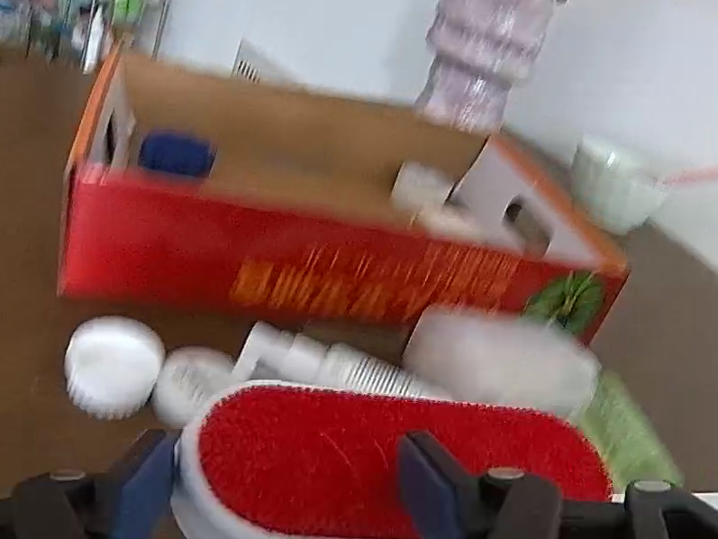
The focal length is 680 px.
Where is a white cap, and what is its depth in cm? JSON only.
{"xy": [113, 356], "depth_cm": 27.9}
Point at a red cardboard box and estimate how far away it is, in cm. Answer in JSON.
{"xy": [293, 230], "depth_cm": 32.6}
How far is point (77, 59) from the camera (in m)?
2.096
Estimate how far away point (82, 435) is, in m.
0.257
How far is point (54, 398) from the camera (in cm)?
27.0
